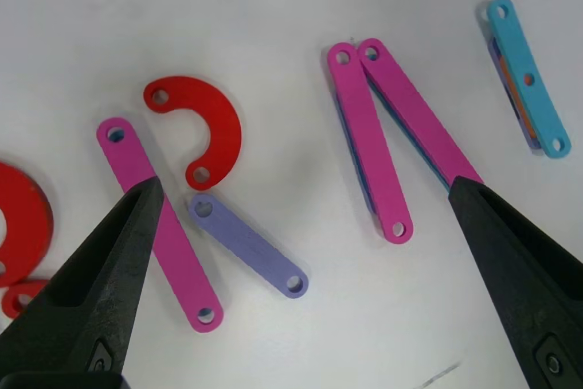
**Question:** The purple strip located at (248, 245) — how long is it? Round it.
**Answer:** 9 centimeters

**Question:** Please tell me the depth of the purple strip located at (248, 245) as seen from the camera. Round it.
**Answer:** 22 centimeters

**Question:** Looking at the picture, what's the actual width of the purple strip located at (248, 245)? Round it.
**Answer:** 2 centimeters

